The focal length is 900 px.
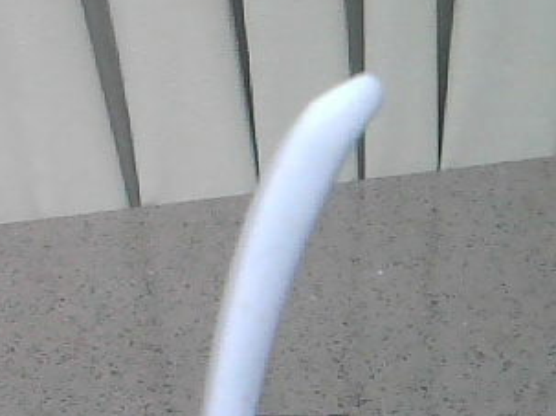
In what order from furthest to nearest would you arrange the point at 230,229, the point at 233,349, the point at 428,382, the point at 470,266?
the point at 230,229
the point at 470,266
the point at 428,382
the point at 233,349

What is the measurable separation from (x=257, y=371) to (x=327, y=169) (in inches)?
0.91

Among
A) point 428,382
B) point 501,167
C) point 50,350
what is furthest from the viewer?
point 501,167

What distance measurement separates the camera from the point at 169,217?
689mm

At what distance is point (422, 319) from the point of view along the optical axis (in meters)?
0.571

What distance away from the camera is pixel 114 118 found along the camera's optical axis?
675 mm

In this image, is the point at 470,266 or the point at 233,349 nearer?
the point at 233,349

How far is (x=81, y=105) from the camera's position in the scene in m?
0.659

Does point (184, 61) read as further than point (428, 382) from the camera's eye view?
Yes

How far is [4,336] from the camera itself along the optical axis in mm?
580

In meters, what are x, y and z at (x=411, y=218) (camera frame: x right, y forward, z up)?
(0.097, 0.669, -0.009)

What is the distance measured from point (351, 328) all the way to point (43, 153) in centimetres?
27.4

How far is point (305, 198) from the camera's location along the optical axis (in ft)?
0.324

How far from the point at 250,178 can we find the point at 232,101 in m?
0.069

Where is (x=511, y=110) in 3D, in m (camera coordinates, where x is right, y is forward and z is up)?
(0.175, 0.706, 0.072)

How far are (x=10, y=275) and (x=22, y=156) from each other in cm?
9.7

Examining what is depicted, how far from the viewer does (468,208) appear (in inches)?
26.64

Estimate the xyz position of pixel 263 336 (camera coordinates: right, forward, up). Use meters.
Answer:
(-0.002, 0.097, -0.014)

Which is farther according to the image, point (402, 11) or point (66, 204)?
point (66, 204)

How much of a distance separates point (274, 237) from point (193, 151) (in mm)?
593

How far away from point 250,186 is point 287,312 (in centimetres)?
15.5

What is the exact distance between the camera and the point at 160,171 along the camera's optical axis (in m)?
0.693

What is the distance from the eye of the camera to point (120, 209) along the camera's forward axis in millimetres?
701
